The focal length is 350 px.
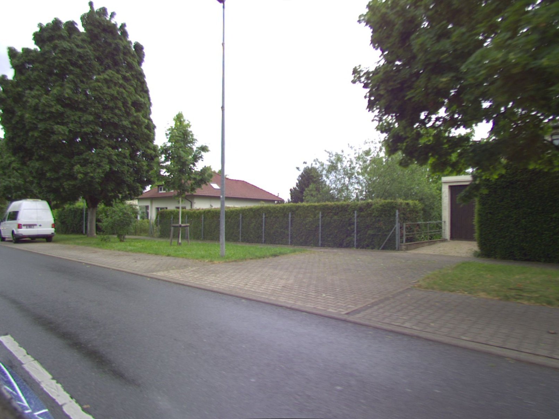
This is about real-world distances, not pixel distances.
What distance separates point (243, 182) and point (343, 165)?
28.4 meters

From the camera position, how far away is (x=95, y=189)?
22.1 metres

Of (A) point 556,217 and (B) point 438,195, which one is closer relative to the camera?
(A) point 556,217

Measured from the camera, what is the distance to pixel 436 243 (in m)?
14.9

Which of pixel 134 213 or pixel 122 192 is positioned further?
pixel 122 192

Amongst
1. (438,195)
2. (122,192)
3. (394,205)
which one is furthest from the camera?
(122,192)

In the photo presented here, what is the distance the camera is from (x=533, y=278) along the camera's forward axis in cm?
662

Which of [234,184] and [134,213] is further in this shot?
[234,184]

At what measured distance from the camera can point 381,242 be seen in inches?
535

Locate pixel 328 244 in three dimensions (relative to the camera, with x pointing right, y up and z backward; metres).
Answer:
(2.19, -1.52, -15.32)

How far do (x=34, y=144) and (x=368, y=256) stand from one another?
19.9 meters

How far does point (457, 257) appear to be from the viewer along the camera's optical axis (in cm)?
1085

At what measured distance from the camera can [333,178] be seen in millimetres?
19893

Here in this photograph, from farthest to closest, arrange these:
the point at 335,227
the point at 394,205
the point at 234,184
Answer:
the point at 234,184 → the point at 335,227 → the point at 394,205

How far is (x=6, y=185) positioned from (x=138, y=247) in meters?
17.8

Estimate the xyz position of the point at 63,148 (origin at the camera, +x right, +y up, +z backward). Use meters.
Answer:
(-12.63, 3.44, -20.74)

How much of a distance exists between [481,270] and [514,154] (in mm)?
3048

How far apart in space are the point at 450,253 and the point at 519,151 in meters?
6.45

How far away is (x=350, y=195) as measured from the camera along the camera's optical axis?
715 inches

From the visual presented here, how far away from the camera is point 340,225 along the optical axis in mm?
14960

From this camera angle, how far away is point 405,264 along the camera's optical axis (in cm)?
953

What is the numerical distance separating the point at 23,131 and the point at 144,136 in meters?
6.43

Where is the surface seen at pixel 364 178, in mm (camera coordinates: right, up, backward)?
(4262, 1490, -17395)
